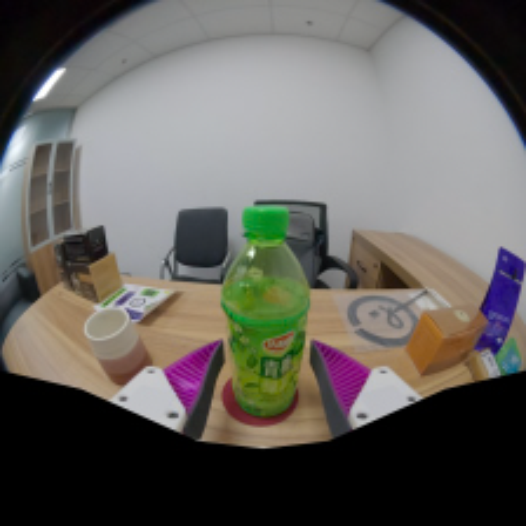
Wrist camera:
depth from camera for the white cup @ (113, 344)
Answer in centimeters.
16.7 cm

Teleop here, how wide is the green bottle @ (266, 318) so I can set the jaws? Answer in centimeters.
5.5 cm

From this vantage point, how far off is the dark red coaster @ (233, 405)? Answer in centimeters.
18.4 cm

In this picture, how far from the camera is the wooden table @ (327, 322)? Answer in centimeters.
33.4 cm

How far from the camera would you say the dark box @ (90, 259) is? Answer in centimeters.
32.4 cm

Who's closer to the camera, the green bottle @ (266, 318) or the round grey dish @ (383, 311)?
the green bottle

